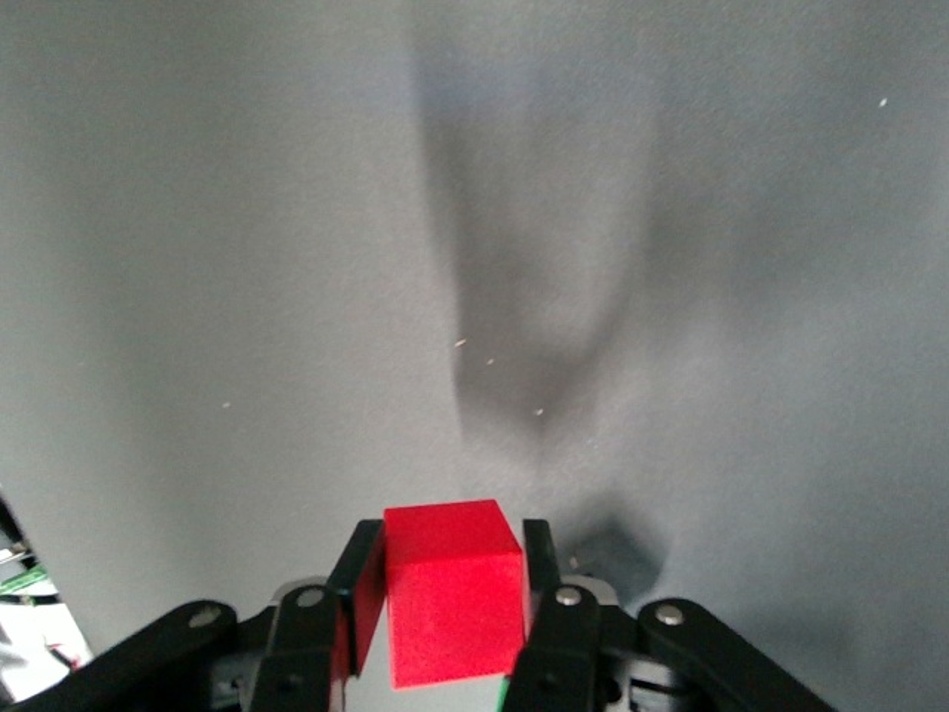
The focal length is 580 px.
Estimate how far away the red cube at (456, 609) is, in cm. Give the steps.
Physical size ≈ 4.4 cm
Opposite edges: (451, 503), (460, 678)
Size in pixels = sqrt((460 - 451)^2 + (678 - 503)^2) = 175 px
Distance = focal length * physical size / size in pixels = 580 * 4.4 / 175 = 14.6 cm
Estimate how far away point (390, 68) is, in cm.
16.6
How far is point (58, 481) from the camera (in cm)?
28.9
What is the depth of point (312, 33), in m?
0.17
